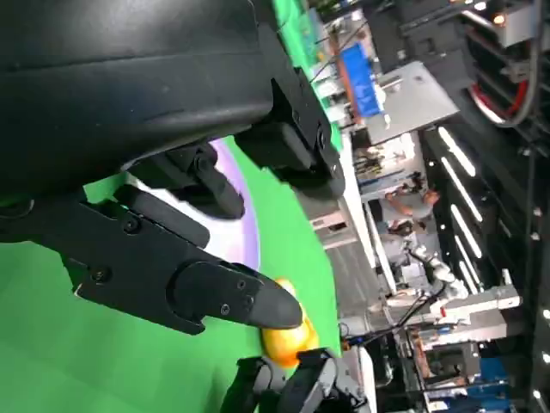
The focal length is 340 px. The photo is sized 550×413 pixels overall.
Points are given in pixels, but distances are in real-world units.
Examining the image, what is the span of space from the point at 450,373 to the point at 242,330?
3.126 metres

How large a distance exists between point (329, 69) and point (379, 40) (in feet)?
5.083

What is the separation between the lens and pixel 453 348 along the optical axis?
2.824 metres

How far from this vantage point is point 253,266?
1.232 feet

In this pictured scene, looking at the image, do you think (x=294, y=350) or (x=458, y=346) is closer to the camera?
(x=294, y=350)

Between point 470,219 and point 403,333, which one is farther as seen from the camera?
point 470,219

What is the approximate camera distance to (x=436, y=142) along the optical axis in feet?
17.857

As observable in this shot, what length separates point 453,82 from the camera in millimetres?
2271

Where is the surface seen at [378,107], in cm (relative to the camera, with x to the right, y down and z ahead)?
(34.8, -35.3, 118.9)

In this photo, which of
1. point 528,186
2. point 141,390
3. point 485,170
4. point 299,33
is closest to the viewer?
point 141,390

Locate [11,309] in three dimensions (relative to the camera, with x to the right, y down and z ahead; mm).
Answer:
(-128, 49, 160)

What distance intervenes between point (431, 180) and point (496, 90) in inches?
60.59

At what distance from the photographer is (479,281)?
519.0 cm

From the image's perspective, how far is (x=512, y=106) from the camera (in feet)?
13.997

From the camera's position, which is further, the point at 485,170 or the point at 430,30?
the point at 485,170

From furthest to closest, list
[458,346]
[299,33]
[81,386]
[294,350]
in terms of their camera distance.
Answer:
[458,346] > [299,33] > [294,350] > [81,386]

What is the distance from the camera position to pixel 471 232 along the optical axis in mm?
5232

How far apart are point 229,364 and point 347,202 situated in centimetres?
113.8

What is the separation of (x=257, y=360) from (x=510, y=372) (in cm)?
606.9

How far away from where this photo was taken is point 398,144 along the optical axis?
5.745 meters

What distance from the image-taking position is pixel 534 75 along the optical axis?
3.459 meters

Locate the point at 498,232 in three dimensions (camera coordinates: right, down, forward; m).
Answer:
(3.334, 0.379, 5.104)

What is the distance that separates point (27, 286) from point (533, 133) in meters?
4.763
